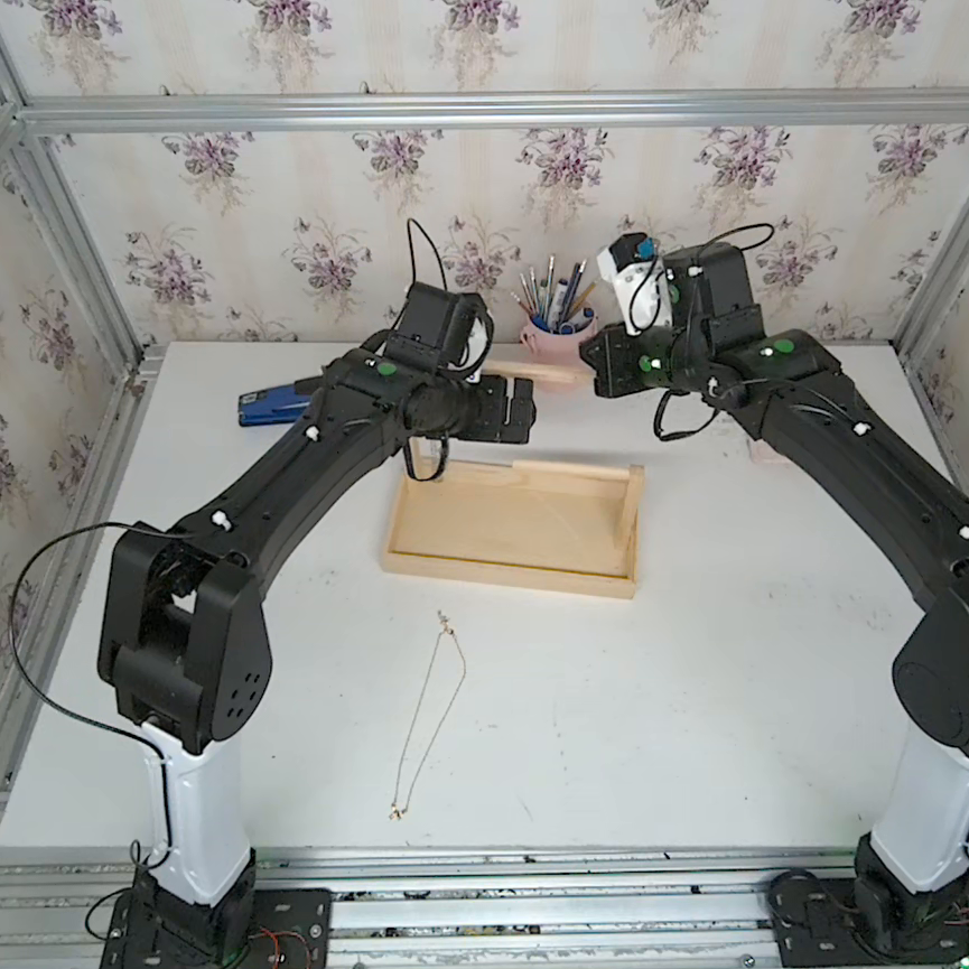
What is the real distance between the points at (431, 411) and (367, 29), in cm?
51.5
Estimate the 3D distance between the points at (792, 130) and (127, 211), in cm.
86.2
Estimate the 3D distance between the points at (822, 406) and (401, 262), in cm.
71.7
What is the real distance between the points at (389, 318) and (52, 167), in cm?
47.0
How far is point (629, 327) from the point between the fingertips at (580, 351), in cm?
11.5
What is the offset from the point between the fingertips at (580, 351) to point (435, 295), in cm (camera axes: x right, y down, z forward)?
-14.0, -3.2, -16.6
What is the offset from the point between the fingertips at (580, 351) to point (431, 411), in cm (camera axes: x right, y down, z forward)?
-14.1, 6.7, -19.6
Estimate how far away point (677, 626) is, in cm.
95.3
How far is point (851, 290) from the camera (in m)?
1.215
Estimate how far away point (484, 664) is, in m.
0.918
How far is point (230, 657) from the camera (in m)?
0.484
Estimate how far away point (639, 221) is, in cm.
111.9
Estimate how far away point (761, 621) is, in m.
0.945
